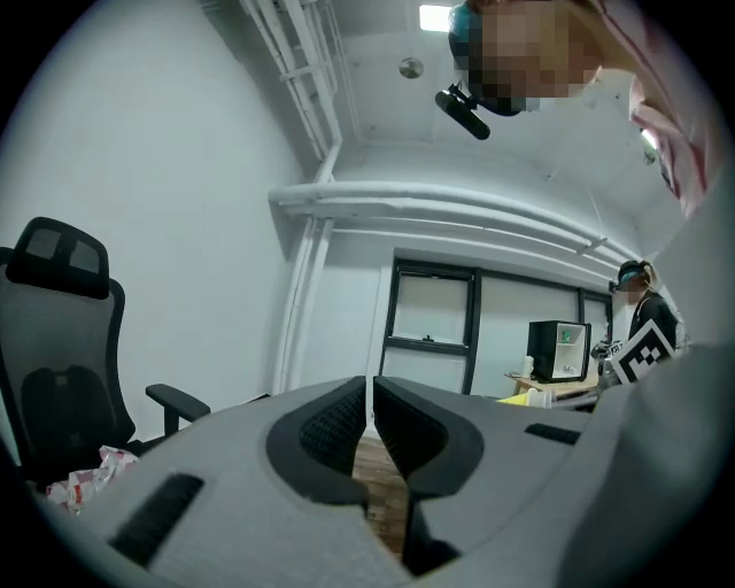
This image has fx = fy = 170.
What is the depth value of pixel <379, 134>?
1.69 m.
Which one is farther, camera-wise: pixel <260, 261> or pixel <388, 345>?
Pixel <388, 345>.
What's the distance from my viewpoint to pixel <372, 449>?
1.10 m.
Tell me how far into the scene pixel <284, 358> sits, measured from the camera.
1.34 m.
